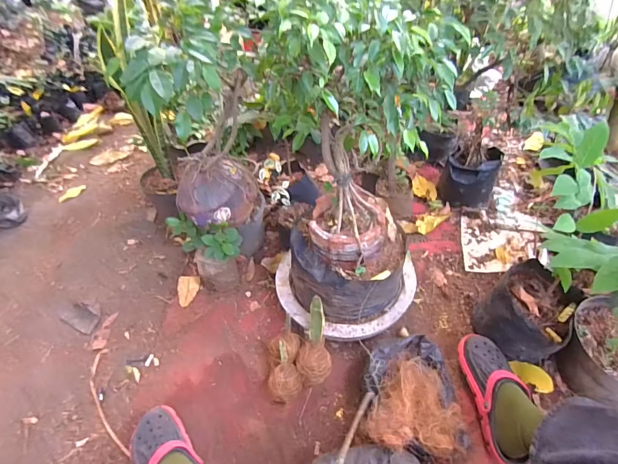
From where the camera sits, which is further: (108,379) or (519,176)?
(519,176)

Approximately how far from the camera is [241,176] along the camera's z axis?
3.371ft

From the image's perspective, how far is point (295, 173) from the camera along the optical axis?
1.266m

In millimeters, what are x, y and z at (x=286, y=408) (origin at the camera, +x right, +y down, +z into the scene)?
(-46, 401, 863)

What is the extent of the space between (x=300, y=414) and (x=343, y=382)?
11.8 cm

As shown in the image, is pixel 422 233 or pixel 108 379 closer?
pixel 108 379

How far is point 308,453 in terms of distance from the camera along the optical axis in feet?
2.648

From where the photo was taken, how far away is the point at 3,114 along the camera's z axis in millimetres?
1783

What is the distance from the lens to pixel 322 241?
815 mm

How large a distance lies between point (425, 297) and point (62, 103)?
77.73 inches

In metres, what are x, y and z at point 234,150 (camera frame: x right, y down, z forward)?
(-0.264, -0.297, 1.341)

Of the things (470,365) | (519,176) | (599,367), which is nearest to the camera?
(599,367)

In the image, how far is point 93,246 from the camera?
1.281m

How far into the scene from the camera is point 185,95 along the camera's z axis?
733 mm

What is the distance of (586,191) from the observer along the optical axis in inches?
25.63

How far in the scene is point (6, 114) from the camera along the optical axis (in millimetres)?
1801

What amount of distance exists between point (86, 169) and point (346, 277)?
4.485 feet

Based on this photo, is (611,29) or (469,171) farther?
(611,29)

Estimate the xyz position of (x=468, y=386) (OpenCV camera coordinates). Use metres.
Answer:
(0.359, 0.345, 0.811)

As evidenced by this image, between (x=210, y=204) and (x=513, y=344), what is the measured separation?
806 mm

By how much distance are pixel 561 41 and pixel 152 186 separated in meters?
1.350

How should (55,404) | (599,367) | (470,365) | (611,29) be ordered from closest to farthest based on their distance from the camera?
(599,367)
(470,365)
(55,404)
(611,29)

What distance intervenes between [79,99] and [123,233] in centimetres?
107.5
